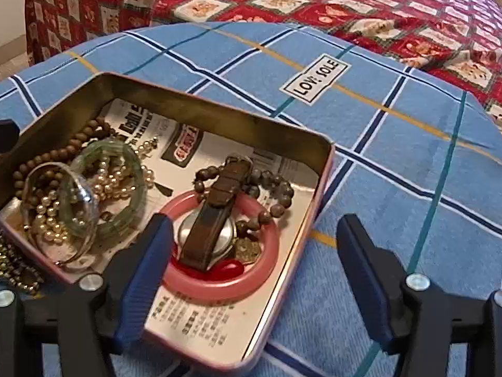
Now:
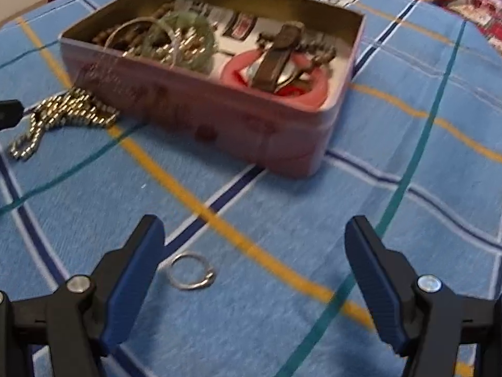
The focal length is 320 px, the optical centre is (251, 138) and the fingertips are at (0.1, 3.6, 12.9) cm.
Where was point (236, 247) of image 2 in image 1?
out of view
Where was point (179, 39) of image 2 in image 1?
[103, 179]
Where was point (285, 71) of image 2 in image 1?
[224, 235]
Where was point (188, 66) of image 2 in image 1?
[109, 226]
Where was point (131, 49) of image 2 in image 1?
[48, 198]
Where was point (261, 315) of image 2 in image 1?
out of view
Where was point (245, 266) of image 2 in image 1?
out of view
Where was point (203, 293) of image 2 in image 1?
out of view
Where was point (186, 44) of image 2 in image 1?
[114, 181]
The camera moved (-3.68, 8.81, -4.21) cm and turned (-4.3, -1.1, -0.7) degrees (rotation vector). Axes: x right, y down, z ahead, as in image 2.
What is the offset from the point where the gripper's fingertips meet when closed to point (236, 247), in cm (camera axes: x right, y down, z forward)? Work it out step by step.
In image 1: out of view, so can't triangulate
Depth by eye ≈ 14.3 cm
Right of the camera ≈ -0.7 cm
Down from the camera ≈ 5.1 cm
Offset = (right, down, depth) − fingertips = (-0.7, 5.1, 14.3) − (0.1, 3.6, 12.9) = (-0.8, 1.5, 1.4) cm
Between the fingers? maybe
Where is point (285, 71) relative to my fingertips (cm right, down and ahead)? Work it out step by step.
In image 1: (224, 235)
Lens distortion: small
With the camera's turn undone = (224, 235) rotated by (4.3, 1.1, 0.7) degrees = (230, 209)
Disparity in y = 209 − 71 = 138 px
Pixels from centre = 209 − 138 = 71 px
Depth = (focal length × move down − pixels from centre × move ahead) ÷ disparity = (320 × 8.81 − 71 × (-4.21)) ÷ 138 = (2819.2 − (-298.91)) ÷ 138 = 3118.11 ÷ 138 = 22.6 cm
Right of the camera = (x − centre x) × depth ÷ focal length = (285 − 251) × 22.6 ÷ 320 = 2.4 cm
Down from the camera = (y − centre y) × depth ÷ focal length = (71 − 138) × 22.6 ÷ 320 = -4.7 cm
Offset = (right, down, depth) − fingertips = (2.4, -4.7, 22.6) − (0.1, 3.6, 12.9) = (2.3, -8.3, 9.7) cm
Between the fingers? no
